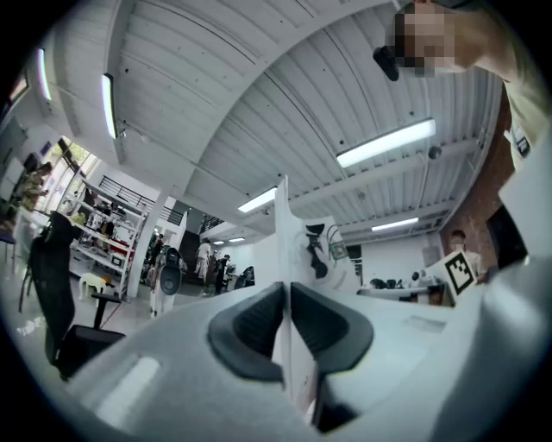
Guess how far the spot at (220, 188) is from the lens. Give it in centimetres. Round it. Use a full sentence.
The camera sees the spot at (220, 188) at a depth of 287cm.
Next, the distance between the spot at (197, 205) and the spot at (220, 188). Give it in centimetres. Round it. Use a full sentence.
Going straight from the spot at (197, 205) to the spot at (220, 188) covers 114cm.
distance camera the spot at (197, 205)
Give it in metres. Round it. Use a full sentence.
Measured from the camera, the spot at (197, 205) is 3.34m away.
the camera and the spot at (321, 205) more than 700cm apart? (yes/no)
No
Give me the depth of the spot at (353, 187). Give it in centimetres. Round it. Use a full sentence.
The spot at (353, 187) is at a depth of 211cm.
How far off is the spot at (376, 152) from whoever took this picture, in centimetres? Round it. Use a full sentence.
The estimated depth of the spot at (376, 152) from the camera is 121cm.
